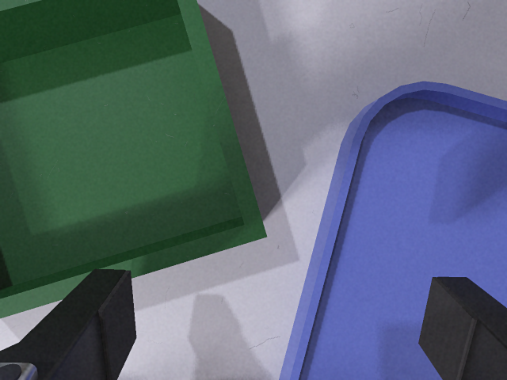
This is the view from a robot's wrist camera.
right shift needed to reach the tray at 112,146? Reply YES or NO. NO
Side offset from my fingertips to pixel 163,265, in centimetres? Left by 3.6 cm
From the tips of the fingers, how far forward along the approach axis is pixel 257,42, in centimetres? ~6.6 cm
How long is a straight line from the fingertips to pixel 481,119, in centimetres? ~11.6 cm
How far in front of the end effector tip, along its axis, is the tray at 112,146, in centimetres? ~5.0 cm
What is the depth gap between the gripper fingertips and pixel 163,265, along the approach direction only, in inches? ~0.5 in
